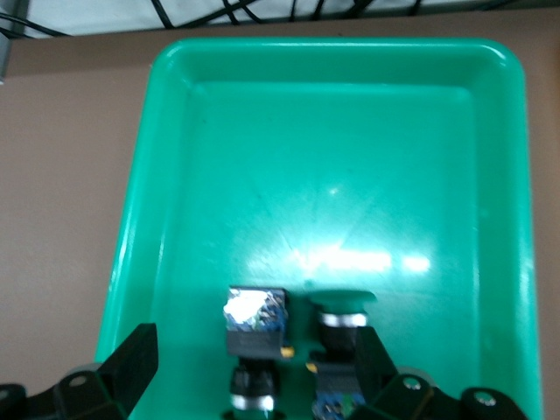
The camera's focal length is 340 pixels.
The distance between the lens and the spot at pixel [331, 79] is 25.1cm.
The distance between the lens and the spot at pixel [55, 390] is 10.1cm.
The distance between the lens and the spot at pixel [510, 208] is 20.2cm.
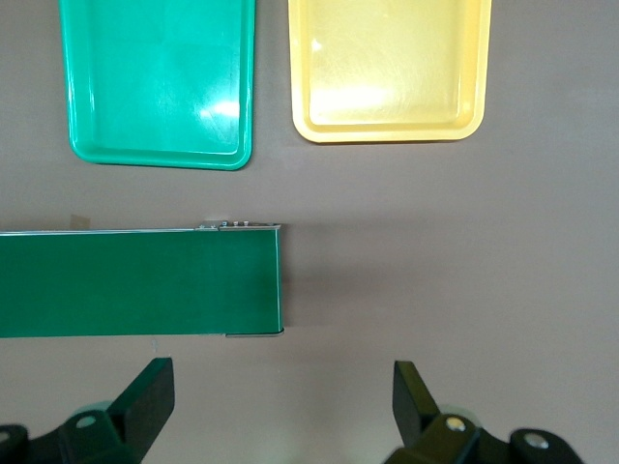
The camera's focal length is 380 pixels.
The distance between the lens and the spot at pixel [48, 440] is 10.4cm.
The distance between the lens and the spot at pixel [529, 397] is 63.2cm.
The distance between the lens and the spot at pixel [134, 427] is 11.7cm.
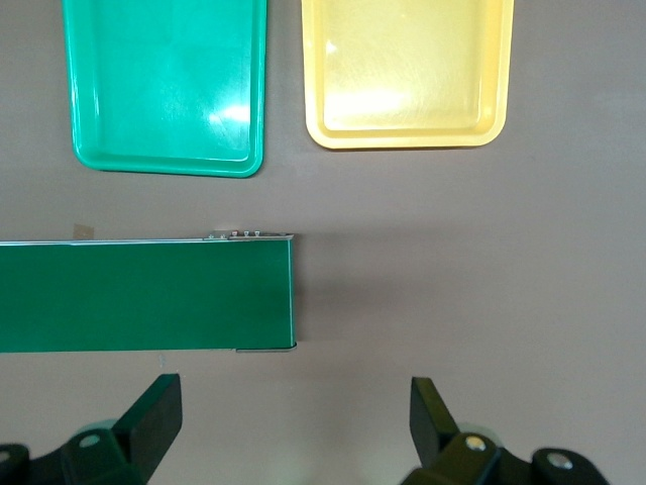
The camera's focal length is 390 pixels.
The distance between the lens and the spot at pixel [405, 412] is 62.8cm.
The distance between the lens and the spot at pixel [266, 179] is 55.3cm.
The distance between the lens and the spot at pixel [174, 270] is 50.7cm.
